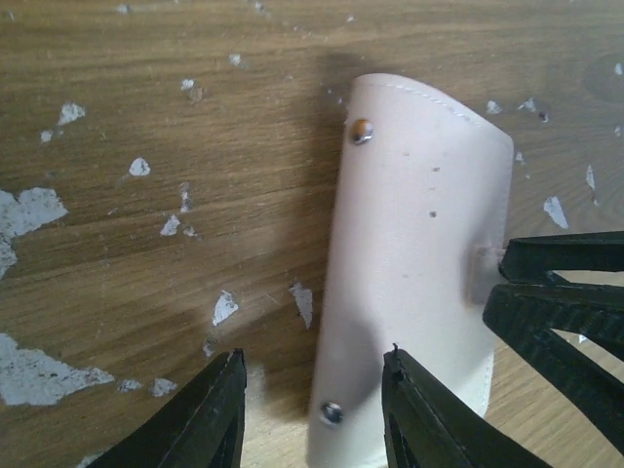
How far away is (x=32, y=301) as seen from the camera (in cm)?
8.4

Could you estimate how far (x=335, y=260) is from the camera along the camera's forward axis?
0.112m

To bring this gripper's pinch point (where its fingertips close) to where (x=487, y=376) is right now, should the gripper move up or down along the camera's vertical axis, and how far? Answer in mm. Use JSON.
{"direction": "down", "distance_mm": 20}

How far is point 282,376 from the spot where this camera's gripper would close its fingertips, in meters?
0.022

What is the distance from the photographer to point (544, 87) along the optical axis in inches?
6.64

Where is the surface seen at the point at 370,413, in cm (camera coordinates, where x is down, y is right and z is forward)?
(5.0, 1.7, 10.9)

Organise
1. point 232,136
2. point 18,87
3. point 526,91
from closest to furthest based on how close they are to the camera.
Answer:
point 18,87 < point 232,136 < point 526,91

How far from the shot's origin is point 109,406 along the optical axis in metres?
0.092

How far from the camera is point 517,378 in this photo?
0.171 m

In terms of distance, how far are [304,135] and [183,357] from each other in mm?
71

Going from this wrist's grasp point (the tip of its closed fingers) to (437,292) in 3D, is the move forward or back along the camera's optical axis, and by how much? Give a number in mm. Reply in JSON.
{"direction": "forward", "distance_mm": 26}

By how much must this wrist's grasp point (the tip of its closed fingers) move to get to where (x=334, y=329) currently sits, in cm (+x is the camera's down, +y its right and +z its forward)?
(-0.8, 0.6, 1.5)

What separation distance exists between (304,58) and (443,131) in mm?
47

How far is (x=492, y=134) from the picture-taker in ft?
0.438

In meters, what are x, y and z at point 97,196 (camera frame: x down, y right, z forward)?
(-0.010, -0.050, 0.089)

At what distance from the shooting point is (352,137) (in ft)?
0.365

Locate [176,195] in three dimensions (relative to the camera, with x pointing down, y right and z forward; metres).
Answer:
(-0.011, -0.034, 0.097)

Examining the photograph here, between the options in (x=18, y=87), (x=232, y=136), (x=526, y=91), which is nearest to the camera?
(x=18, y=87)

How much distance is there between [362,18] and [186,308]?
4.07 inches

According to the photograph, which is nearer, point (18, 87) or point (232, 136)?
point (18, 87)

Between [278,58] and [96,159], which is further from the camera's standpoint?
[278,58]

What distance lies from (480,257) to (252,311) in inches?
3.19

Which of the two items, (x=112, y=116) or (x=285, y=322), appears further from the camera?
(x=285, y=322)

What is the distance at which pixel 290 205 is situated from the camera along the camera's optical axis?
0.369 feet

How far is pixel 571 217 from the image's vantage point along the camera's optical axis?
18.5cm

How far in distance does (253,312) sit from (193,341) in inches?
0.71
